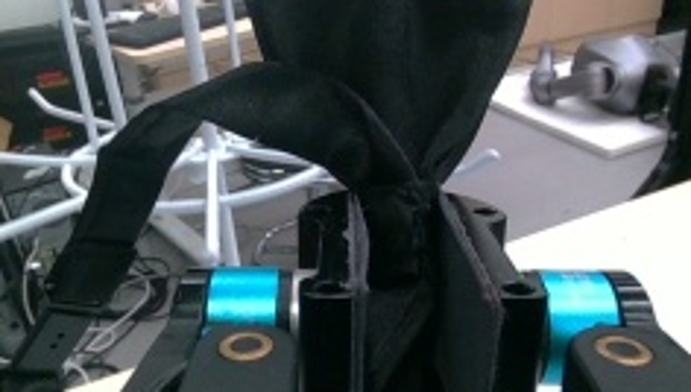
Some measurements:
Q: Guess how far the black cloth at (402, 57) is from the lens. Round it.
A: The black cloth at (402, 57) sits about 9 cm away.
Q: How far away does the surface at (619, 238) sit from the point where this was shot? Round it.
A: Estimated at 55 cm.
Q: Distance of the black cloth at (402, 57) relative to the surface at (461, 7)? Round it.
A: Around 1 cm, point to point.
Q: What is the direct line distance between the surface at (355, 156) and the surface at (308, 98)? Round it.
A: About 1 cm apart.
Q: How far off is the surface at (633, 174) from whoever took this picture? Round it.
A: About 213 cm.
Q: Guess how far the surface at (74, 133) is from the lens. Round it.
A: It's roughly 265 cm from the lens.
